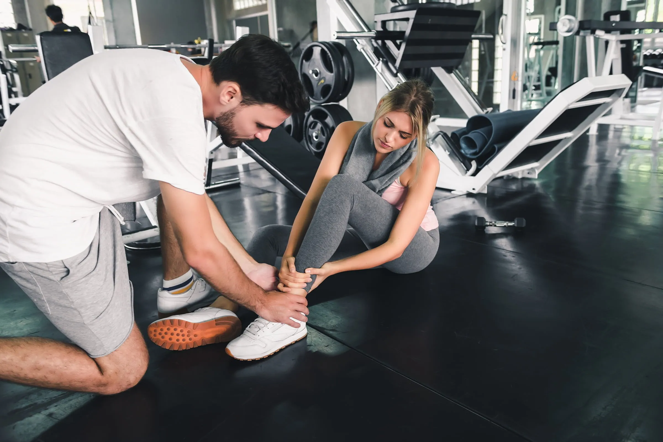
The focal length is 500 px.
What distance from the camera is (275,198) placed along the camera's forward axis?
3.24 metres

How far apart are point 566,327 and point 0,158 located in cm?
156

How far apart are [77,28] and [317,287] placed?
2.43m

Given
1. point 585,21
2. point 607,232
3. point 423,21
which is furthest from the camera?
point 585,21

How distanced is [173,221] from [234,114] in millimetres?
277

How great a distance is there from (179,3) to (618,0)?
7.60 metres

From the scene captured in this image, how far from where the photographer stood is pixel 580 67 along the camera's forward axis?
6.84 m

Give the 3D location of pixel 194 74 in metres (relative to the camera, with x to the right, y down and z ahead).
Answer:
(-0.31, -0.33, 1.11)

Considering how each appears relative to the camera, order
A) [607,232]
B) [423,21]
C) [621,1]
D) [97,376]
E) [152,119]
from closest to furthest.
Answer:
[152,119] → [97,376] → [607,232] → [423,21] → [621,1]

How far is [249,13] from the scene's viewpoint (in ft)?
29.3

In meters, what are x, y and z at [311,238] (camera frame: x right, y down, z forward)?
(-0.06, 0.05, 1.49)

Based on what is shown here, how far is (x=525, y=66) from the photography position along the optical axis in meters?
4.95

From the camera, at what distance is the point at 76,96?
40.9 inches

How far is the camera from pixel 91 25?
2402mm

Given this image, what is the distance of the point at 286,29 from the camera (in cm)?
812

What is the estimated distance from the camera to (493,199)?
305 centimetres

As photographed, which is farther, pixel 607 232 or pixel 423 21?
pixel 423 21

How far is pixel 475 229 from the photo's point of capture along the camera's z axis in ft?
8.16

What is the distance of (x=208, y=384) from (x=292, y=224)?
1453 mm

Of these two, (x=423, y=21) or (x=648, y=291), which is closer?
(x=648, y=291)

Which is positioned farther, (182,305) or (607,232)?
(607,232)

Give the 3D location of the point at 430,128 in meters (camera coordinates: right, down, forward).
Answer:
(0.63, -0.59, 3.15)

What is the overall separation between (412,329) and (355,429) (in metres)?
0.50
